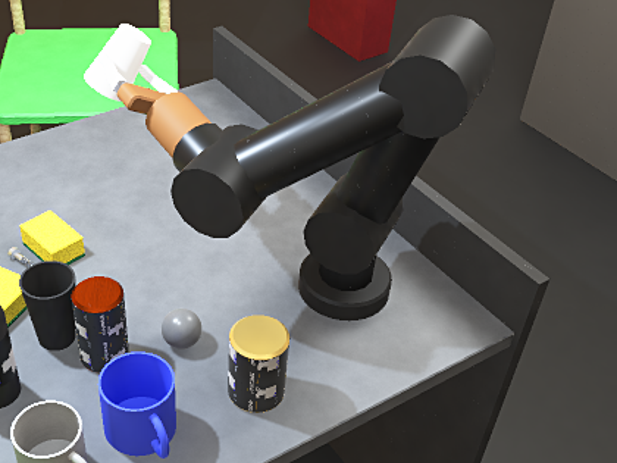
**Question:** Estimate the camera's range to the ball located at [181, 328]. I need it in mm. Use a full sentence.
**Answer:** Relative to the camera, the ball located at [181, 328] sits at a depth of 1118 mm.

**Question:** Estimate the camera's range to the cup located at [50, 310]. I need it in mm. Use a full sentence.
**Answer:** Relative to the camera, the cup located at [50, 310] sits at a depth of 1069 mm.

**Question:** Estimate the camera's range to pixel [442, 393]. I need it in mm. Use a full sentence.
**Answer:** Relative to the camera, pixel [442, 393] sits at a depth of 1426 mm.

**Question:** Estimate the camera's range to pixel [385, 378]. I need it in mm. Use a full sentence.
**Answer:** Relative to the camera, pixel [385, 378] sits at a depth of 1147 mm.

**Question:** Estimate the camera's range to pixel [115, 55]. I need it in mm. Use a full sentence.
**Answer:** Relative to the camera, pixel [115, 55] sits at a depth of 1170 mm.

